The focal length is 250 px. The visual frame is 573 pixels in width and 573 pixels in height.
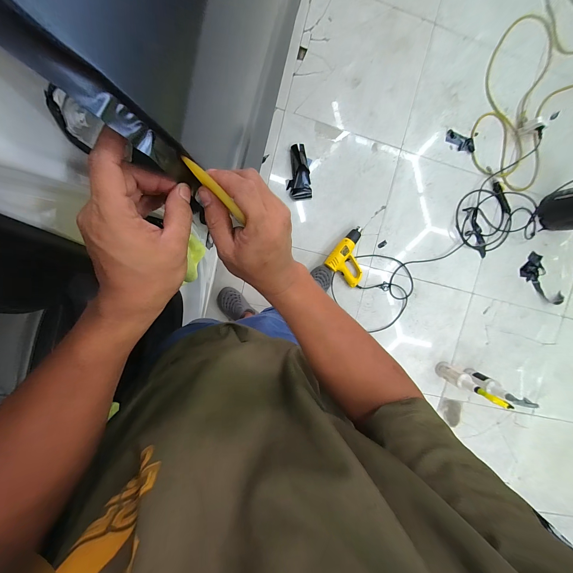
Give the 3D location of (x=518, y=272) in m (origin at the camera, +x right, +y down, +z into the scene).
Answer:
(1.338, -0.078, 1.467)

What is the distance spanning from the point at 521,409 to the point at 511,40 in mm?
2130

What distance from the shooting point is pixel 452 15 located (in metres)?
1.283

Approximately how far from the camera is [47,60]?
0.425 feet

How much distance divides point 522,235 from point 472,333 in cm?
60.6

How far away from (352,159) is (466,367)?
4.403 feet

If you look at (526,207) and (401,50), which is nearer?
(401,50)

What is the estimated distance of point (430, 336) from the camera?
1.421 metres

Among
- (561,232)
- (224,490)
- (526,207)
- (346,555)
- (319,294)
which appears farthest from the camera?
(561,232)

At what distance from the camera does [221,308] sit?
1232 mm

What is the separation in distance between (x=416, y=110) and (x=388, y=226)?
0.599 m

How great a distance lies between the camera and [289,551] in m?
0.159

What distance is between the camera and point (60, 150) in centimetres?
18.6

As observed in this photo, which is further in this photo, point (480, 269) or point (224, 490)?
point (480, 269)

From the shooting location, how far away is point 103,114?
0.151 metres

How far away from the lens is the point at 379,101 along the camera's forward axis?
1.277 metres

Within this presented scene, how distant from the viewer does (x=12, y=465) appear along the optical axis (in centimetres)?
18.5

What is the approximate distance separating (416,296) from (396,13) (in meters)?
1.375

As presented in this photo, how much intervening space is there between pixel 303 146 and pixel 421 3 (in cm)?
94.0

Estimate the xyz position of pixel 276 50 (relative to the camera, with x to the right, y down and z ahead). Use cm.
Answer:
(-2.1, -49.7, 53.4)

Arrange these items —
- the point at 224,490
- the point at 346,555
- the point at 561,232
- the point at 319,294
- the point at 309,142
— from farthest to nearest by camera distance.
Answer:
the point at 561,232 → the point at 309,142 → the point at 319,294 → the point at 224,490 → the point at 346,555

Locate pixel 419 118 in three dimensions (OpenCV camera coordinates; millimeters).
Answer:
(684, -867, 1310)

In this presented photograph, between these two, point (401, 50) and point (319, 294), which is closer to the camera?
point (319, 294)
